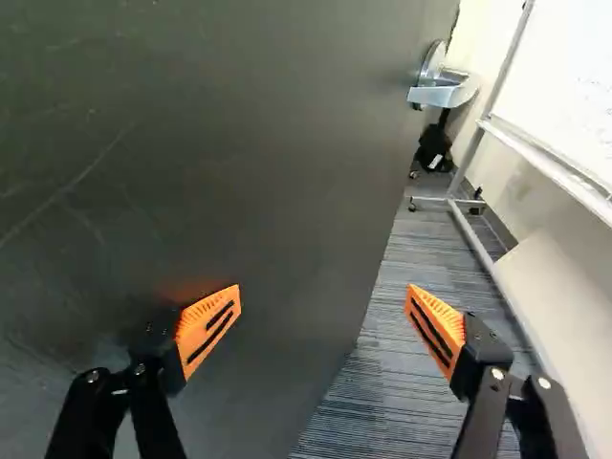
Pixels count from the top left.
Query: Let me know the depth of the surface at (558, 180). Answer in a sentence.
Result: Relative to the camera, the surface at (558, 180) sits at a depth of 81.0 cm.
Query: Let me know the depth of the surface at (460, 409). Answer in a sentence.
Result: Relative to the camera, the surface at (460, 409) sits at a depth of 84.5 cm.
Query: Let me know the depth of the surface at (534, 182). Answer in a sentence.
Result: Relative to the camera, the surface at (534, 182) sits at a depth of 130.7 cm.
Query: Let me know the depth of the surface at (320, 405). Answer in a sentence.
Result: Relative to the camera, the surface at (320, 405) sits at a depth of 85.0 cm.
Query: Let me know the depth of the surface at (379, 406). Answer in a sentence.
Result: Relative to the camera, the surface at (379, 406) sits at a depth of 85.3 cm.
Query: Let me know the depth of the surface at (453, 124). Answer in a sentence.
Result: Relative to the camera, the surface at (453, 124) sits at a depth of 233.5 cm.
